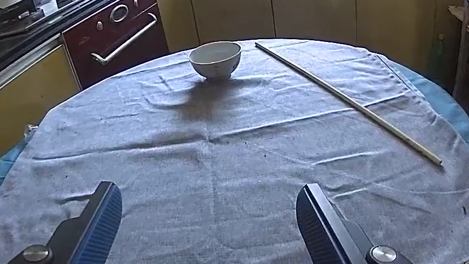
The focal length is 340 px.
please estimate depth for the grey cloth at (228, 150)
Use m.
~0.512 m
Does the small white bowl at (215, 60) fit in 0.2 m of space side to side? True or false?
True
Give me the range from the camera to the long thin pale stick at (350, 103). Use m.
~0.551 m
